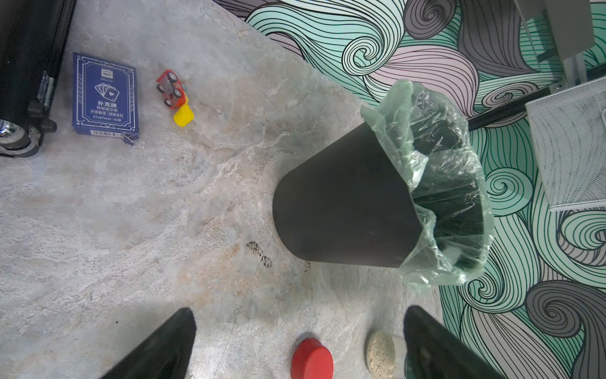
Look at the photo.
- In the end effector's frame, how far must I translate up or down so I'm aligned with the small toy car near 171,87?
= up 77mm
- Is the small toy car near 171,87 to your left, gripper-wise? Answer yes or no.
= yes
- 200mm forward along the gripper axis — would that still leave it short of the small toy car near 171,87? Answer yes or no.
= yes
